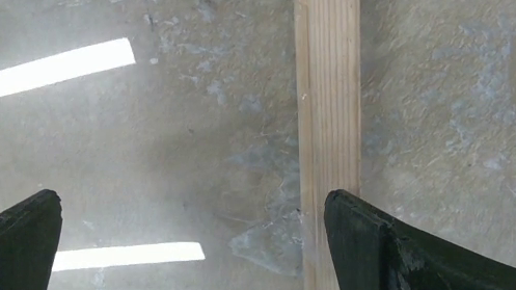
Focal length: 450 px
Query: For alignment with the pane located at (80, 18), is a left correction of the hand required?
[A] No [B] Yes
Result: [B] Yes
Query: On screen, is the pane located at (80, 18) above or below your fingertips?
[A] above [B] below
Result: [A] above
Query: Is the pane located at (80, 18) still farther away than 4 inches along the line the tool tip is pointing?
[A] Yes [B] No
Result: [B] No
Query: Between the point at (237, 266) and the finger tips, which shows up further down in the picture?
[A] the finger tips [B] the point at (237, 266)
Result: [B] the point at (237, 266)
